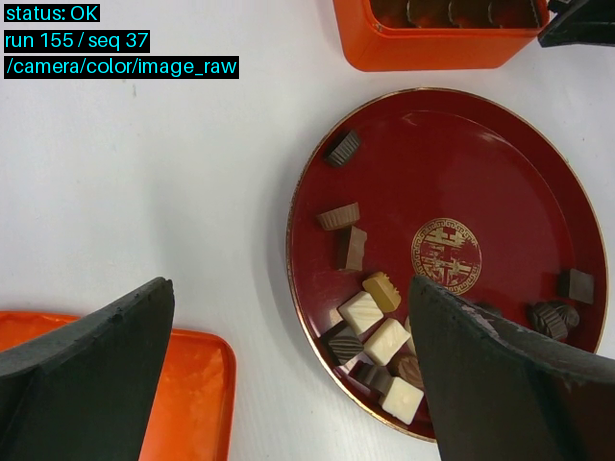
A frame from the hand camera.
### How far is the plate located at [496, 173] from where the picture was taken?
15.7 inches

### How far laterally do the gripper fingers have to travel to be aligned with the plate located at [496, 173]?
7.8 inches right

